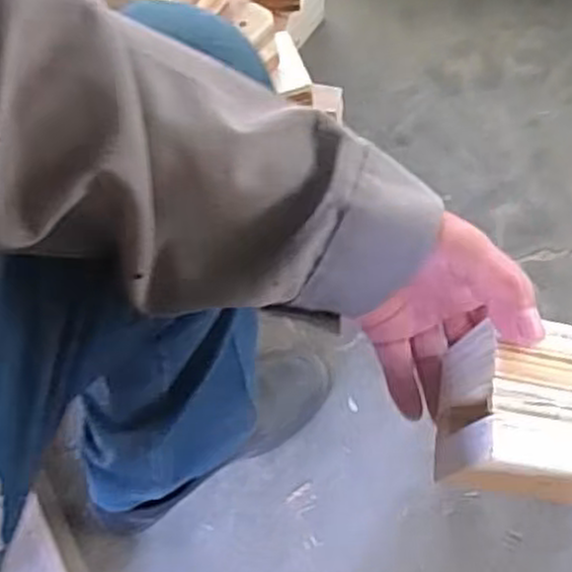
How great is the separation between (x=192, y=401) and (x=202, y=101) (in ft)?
1.048

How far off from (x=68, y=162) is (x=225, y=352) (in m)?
0.310

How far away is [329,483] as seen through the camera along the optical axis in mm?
809

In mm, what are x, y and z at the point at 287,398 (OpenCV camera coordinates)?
(2, 117, 807)

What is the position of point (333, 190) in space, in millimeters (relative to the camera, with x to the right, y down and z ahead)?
(24, -49, 392)

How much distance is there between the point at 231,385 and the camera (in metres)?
0.685

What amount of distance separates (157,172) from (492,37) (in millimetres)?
860

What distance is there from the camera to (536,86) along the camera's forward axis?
1.054 metres

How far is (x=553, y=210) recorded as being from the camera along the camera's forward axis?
94.7cm

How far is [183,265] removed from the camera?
41.3 centimetres

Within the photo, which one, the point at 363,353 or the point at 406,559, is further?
the point at 363,353

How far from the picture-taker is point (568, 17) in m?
1.123

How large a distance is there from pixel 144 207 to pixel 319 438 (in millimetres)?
511

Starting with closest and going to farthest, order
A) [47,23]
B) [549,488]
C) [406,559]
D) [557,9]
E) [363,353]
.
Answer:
[47,23] → [549,488] → [406,559] → [363,353] → [557,9]

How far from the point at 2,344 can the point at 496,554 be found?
0.545 meters

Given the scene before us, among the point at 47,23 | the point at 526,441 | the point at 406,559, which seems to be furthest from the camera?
the point at 406,559

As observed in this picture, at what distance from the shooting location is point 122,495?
0.713 meters

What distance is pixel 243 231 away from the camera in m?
0.405

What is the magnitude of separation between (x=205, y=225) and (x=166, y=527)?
1.610 feet

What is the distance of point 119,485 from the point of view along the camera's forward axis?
0.705 meters

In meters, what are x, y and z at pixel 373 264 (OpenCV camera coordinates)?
(0.047, -0.012, 0.408)

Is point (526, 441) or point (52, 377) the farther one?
point (52, 377)
